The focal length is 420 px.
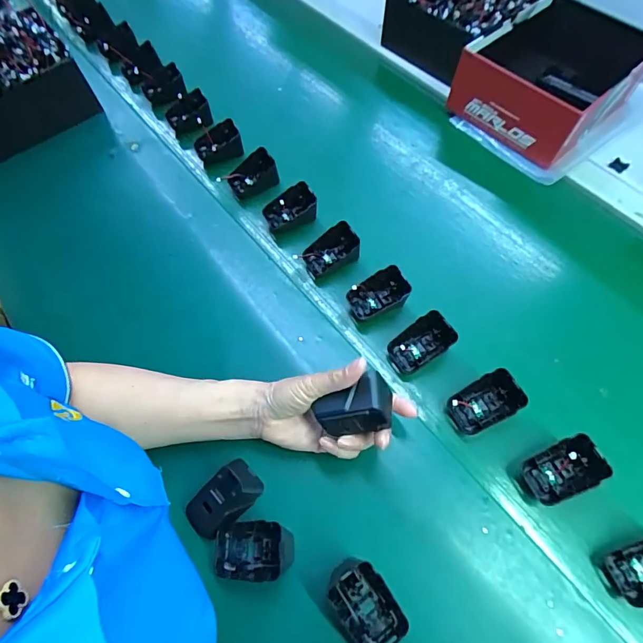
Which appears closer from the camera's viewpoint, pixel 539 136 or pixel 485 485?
pixel 485 485

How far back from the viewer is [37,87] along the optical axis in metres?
0.616

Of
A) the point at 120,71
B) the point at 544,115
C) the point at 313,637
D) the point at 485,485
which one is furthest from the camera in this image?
the point at 120,71

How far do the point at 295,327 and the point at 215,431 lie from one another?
0.151 m

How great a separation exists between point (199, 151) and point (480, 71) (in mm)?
416

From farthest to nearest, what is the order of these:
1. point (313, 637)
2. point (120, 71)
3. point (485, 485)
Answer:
point (120, 71)
point (485, 485)
point (313, 637)

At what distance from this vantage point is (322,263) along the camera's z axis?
0.522m

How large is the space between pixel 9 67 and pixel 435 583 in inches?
33.32

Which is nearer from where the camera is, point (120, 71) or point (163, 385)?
point (163, 385)

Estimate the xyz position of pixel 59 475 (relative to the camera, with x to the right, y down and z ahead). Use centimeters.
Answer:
(-13.4, 7.9, 21.3)

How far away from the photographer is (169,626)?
9.07 inches

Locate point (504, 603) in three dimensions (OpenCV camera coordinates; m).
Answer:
(0.158, 0.244, 0.359)

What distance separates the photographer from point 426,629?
35.5 cm

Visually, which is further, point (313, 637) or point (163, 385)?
point (163, 385)

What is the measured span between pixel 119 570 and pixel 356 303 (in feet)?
1.117

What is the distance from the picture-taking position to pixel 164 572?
258 millimetres

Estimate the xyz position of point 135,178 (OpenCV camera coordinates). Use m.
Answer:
(-0.286, -0.219, 0.638)

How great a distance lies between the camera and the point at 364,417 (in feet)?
1.128

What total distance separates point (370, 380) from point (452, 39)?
579mm

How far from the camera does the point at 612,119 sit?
0.634 meters

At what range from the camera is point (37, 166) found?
638 mm

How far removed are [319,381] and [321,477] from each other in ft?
0.389

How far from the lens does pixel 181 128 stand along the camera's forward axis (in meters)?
0.661
